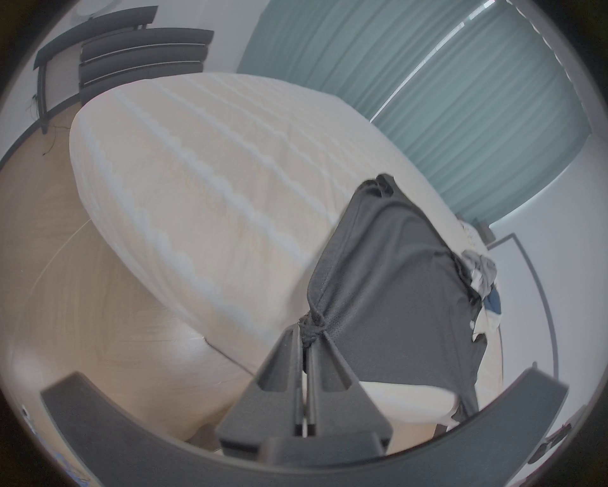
depth difference (pixel (321, 97) farther than pixel (231, 354)): 53.1 cm.
pixel (324, 129) compared to pixel (390, 101), nearer: Pixel (324, 129).
camera range to pixel (391, 104): 104.1 cm.
